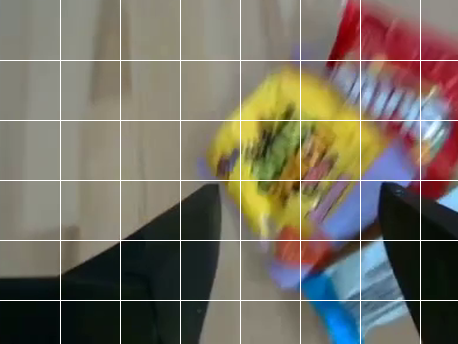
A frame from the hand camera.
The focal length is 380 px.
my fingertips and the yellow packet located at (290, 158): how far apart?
0.057 m

